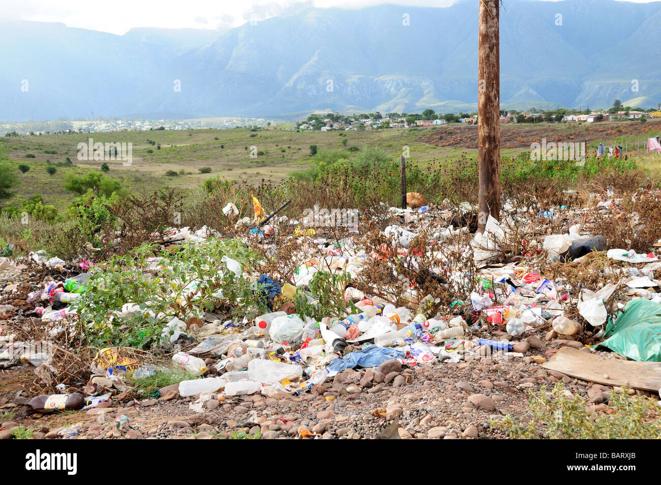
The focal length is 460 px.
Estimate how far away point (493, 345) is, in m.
3.049
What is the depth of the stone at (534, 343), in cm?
306.8
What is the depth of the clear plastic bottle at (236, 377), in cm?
290.6
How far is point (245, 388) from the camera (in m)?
2.748
